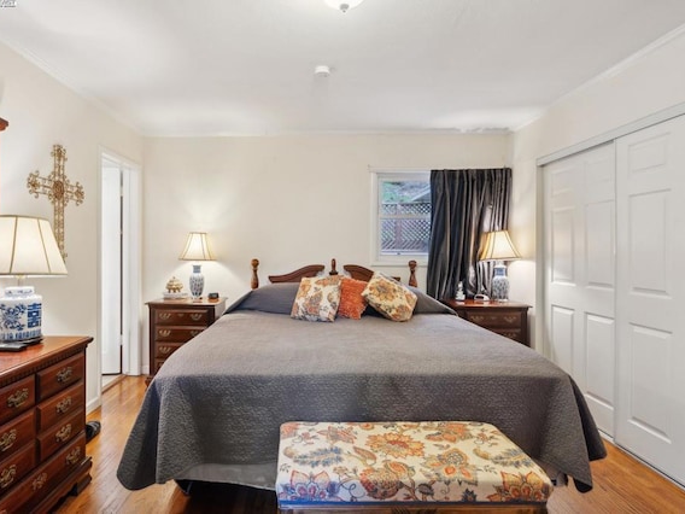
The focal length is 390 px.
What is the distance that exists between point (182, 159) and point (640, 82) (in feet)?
12.4

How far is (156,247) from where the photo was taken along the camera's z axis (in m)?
3.95

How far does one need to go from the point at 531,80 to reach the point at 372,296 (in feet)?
6.33

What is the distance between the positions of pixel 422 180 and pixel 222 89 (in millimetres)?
2051

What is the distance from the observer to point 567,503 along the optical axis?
1.88 metres

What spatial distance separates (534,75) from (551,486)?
8.27 ft

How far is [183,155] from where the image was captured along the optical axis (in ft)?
12.9

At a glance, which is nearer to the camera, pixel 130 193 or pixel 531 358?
pixel 531 358

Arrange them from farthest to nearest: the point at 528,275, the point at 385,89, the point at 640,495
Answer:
the point at 528,275 → the point at 385,89 → the point at 640,495

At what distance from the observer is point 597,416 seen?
8.86ft

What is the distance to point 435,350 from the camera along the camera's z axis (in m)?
1.90

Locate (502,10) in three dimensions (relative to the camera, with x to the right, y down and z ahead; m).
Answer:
(0.81, -1.24, 1.92)

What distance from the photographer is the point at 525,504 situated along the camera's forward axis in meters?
1.24

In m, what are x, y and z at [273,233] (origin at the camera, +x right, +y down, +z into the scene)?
(-0.69, -0.23, 3.89)

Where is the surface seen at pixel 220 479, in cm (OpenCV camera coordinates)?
(-52, 95, 168)

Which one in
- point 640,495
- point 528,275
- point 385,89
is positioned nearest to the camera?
point 640,495

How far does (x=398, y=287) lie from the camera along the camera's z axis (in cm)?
311

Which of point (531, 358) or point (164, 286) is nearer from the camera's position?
point (531, 358)

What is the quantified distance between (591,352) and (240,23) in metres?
3.11

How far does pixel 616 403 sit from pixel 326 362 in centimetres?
209

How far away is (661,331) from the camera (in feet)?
7.12

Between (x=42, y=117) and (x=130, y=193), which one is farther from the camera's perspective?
(x=130, y=193)

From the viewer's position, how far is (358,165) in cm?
387
